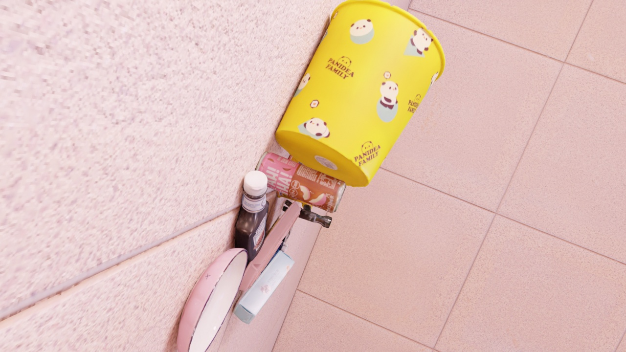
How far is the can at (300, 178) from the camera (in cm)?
75.2
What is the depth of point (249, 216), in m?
0.731
